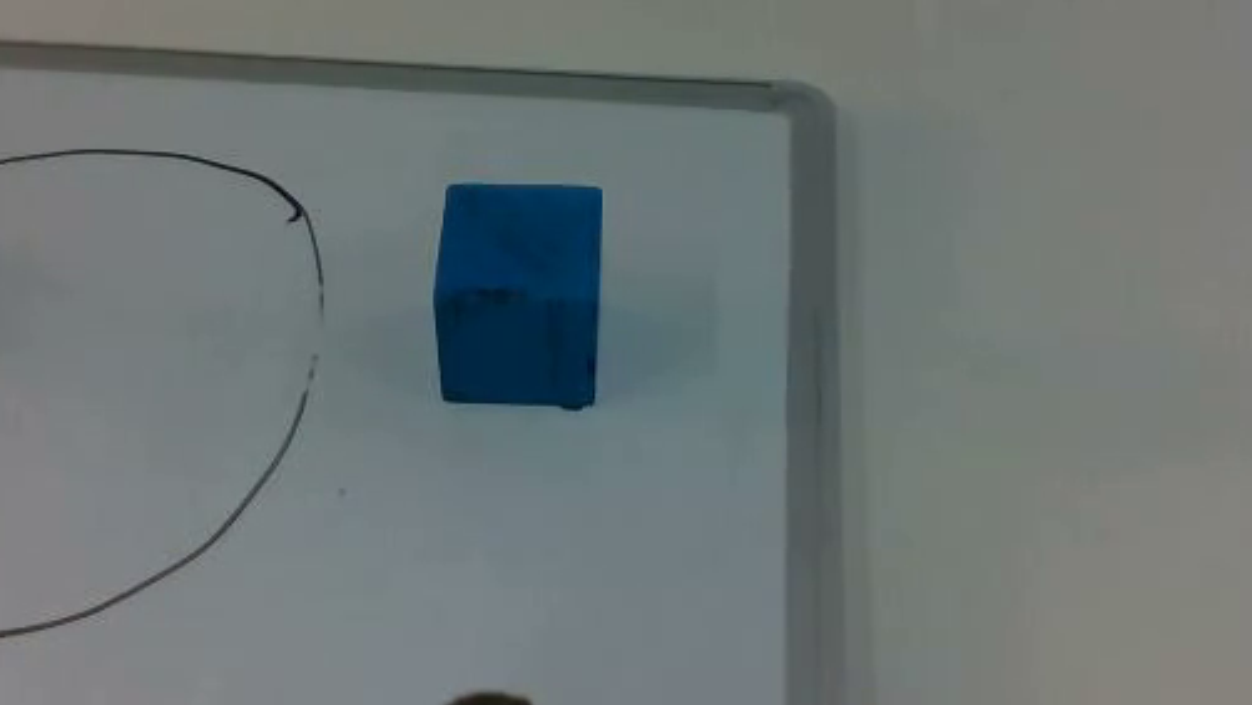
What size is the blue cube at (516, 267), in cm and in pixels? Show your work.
Physical size ~ 6.8 cm
Endpoints: (513, 403), (519, 186)
Size in pixels = sqrt((519 - 513)**2 + (403 - 186)**2) = 217 px
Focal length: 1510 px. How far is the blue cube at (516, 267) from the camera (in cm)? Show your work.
Distance from the camera = focal length * physical size / size in pixels = 1510 * 6.8 / 217 = 47.3 cm
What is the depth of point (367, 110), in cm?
58.1
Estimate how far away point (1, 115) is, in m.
0.581
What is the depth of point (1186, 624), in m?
0.431
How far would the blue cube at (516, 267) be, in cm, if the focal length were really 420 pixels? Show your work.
Distance from the camera = focal length * physical size / size in pixels = 420 * 6.8 / 217 = 13.2 cm
